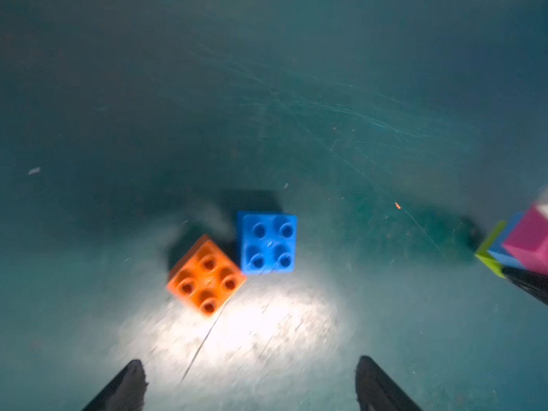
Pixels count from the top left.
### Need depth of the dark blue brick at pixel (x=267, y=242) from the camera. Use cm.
14.4 cm

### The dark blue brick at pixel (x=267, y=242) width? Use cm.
3.2 cm

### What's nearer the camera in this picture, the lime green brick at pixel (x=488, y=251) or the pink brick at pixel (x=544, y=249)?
the pink brick

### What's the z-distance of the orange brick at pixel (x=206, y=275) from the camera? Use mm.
141 mm

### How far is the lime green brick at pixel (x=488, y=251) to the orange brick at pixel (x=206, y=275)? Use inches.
8.1 in

